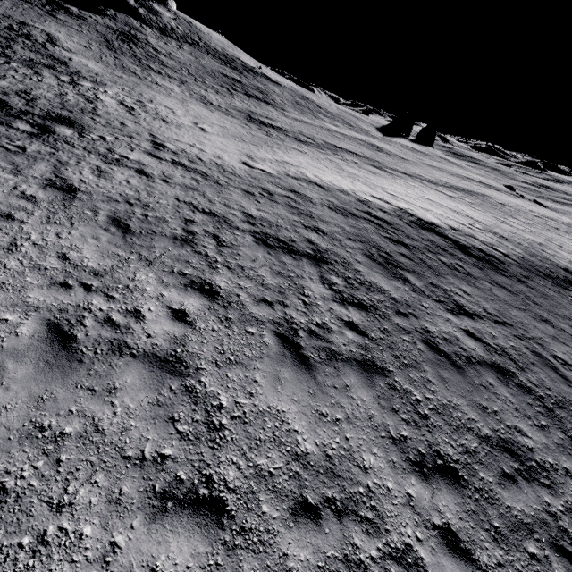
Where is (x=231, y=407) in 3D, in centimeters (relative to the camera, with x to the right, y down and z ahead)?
(-89, 200, 469)

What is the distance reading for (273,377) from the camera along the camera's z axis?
5.37 metres

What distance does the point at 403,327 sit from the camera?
7.83 m

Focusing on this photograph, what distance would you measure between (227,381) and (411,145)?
248 feet

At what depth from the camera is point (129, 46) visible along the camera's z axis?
36812 mm

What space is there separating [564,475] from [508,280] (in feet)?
29.9

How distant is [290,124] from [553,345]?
114 ft

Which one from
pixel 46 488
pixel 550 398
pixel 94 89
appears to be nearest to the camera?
pixel 46 488

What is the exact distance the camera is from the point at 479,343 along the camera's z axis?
328 inches

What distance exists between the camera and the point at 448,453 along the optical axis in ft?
17.5

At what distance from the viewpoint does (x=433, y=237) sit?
14352mm

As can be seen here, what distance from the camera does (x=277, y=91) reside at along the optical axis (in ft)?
173

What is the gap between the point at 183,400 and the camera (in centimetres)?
454

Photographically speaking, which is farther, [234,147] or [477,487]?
[234,147]

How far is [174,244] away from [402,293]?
23.3 feet

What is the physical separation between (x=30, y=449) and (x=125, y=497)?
1.33 metres

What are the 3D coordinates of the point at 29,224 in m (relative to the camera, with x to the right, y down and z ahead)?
(-6.07, -1.45, 6.76)

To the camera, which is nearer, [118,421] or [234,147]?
[118,421]

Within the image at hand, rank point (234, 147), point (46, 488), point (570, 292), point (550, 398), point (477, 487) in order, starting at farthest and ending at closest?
point (234, 147), point (570, 292), point (550, 398), point (477, 487), point (46, 488)

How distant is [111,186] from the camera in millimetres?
9445

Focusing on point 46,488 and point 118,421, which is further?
point 118,421

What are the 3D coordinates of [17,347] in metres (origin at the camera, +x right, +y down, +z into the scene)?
(-4.13, 0.94, 4.40)

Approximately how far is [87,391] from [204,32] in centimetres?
8354
